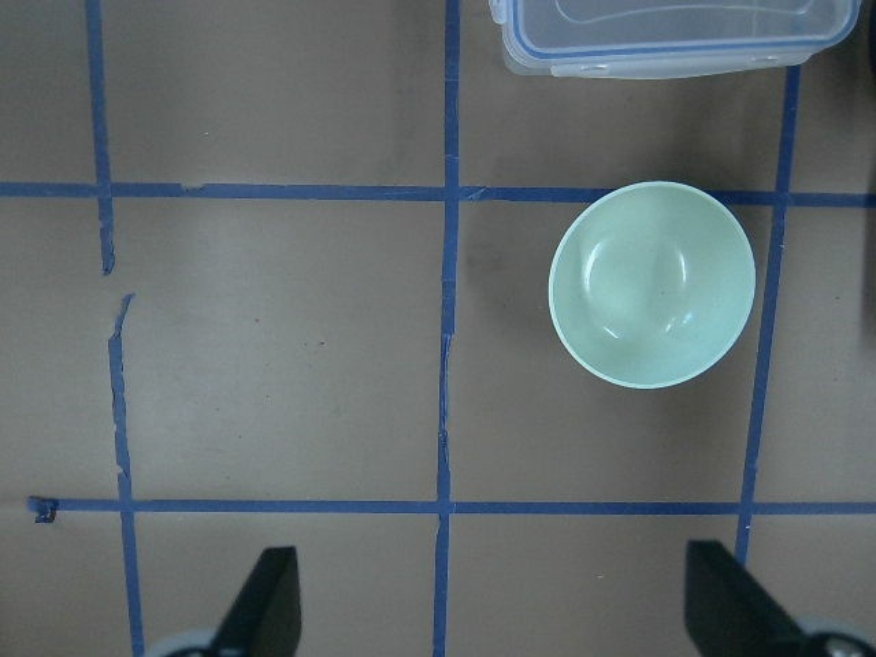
**Question:** Suppose you drive the end effector forward by 20 centimeters. Would you still come up short of the green bowl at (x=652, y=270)? Return a boolean.
**Answer:** true

**Question:** I'm aiming for the green bowl: left or right from here?
**Answer:** right

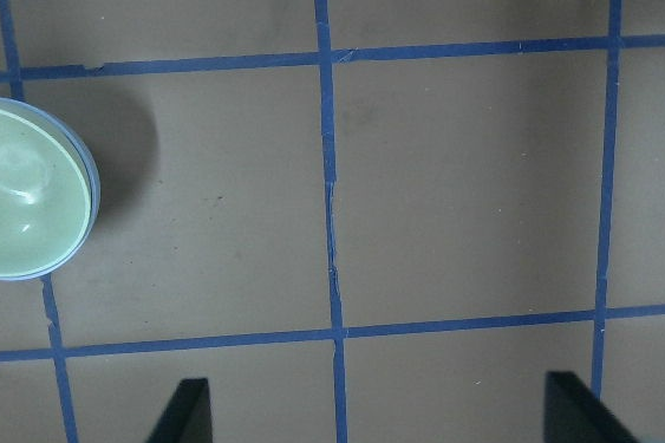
**Question:** Suppose you drive the end effector forward by 10 centimeters. Would you still come up short of the green bowl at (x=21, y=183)? Return a boolean.
**Answer:** true

**Question:** I'm aiming for the green bowl: left or right from here?
**Answer:** left

